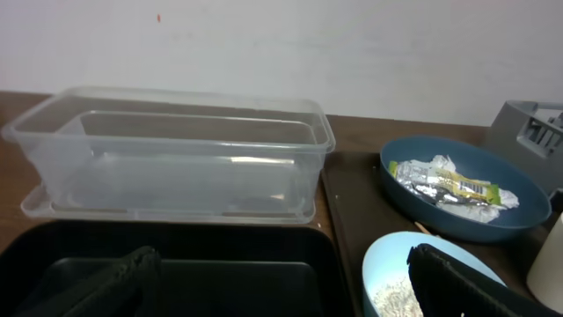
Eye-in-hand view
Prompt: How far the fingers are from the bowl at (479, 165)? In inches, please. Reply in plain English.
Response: Looks like 17.3in.

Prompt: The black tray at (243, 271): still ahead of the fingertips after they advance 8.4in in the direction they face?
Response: no

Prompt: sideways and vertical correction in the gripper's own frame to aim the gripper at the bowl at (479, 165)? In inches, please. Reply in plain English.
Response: Move the gripper 11.5in right and 4.8in down.

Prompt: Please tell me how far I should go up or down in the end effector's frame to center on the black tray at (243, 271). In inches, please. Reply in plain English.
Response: Jog 5.7in down.

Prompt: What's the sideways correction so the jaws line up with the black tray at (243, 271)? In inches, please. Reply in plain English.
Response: 1.5in left or so.

